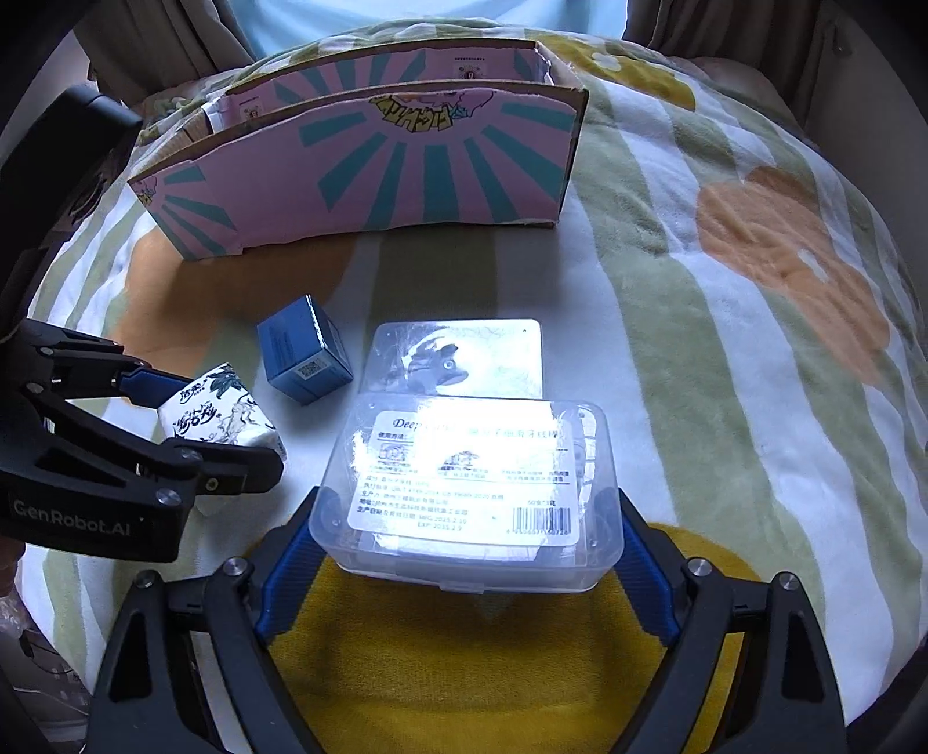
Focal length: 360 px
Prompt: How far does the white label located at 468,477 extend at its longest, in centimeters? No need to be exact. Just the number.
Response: 6

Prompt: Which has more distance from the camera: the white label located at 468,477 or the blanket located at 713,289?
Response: blanket

